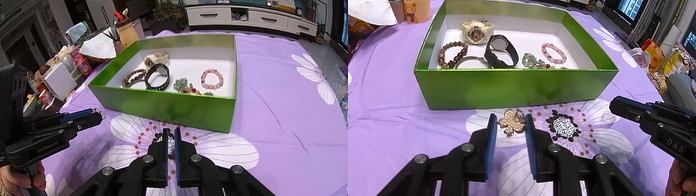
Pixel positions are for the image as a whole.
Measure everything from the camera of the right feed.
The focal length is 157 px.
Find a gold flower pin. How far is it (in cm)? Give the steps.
Position in the image: (511, 122)
Endpoints: (507, 109), (515, 132)
Size in pixels = sqrt((515 - 507)^2 + (132 - 109)^2) = 24 px
Real size ≈ 2.0 cm
Distance = focal length * real size / size in pixels = 157 * 2.0 / 24 = 13.1 cm
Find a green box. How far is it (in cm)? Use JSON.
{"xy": [515, 86], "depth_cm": 17.8}
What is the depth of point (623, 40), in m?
1.727
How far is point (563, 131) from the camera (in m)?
0.202
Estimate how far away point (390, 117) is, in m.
0.161
